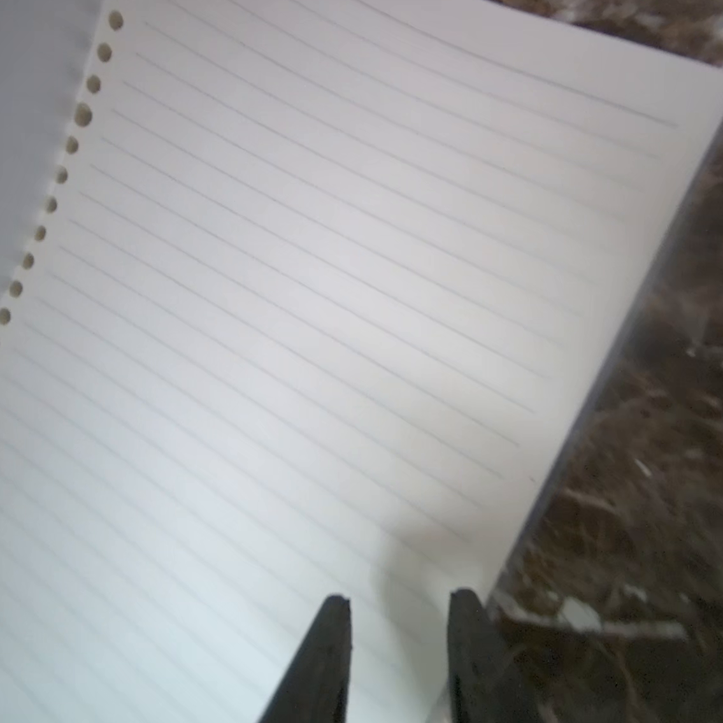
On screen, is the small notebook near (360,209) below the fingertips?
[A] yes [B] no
B

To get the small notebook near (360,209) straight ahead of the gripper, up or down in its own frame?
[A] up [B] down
A

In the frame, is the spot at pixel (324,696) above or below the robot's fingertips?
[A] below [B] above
A

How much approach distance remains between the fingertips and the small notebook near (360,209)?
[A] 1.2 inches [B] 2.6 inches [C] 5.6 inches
B

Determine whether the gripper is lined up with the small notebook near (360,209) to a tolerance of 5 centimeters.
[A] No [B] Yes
A

